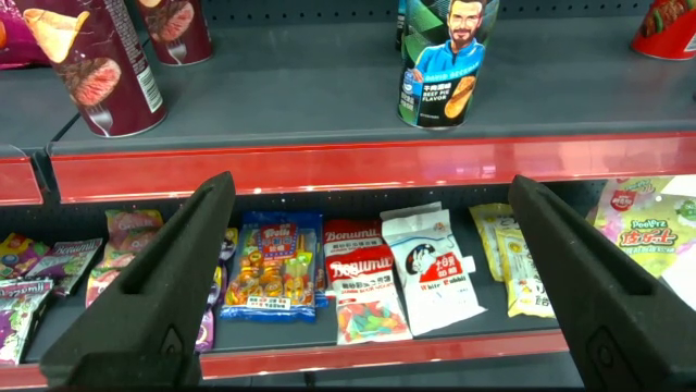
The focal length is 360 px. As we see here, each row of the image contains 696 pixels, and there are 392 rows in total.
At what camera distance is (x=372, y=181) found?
30.5 cm

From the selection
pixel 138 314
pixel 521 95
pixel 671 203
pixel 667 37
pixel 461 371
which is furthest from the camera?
pixel 461 371

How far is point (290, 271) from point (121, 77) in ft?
1.42

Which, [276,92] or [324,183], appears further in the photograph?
[276,92]

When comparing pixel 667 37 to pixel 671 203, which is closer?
pixel 667 37

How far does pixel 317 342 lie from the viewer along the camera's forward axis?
0.58m

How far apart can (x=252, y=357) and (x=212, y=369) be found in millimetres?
70

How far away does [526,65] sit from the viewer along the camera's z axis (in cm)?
41.2

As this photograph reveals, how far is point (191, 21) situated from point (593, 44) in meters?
0.49

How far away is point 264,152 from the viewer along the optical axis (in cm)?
29.3

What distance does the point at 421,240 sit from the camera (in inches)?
26.61

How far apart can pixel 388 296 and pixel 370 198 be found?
0.719 ft

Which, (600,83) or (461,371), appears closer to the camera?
(600,83)

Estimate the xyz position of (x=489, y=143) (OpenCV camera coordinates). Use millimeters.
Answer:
(120, -47, 306)

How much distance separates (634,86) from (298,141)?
355mm

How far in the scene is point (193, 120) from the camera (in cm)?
32.4

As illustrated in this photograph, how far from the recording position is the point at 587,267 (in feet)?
0.28

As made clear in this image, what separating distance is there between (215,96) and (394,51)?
0.22 metres

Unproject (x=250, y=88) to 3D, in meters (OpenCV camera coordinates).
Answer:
(-0.100, -0.112, 0.370)

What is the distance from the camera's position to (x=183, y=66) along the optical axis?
412 mm

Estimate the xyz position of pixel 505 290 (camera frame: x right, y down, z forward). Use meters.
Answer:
(0.286, 0.167, 0.656)

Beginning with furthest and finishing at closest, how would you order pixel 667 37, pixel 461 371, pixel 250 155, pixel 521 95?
pixel 461 371, pixel 667 37, pixel 521 95, pixel 250 155

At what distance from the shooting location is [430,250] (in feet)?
2.17
